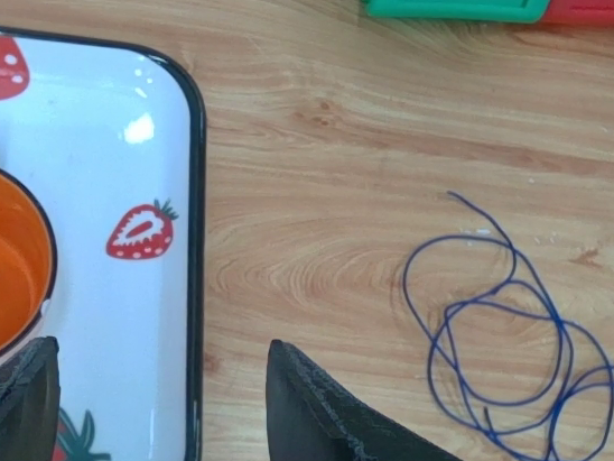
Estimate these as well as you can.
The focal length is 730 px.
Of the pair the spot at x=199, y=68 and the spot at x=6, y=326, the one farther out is the spot at x=199, y=68.
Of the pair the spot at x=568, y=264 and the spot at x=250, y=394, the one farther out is the spot at x=568, y=264.
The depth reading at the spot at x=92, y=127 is 0.398 m.
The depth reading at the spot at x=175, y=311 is 0.384 m.
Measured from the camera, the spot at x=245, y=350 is 0.400 m away.
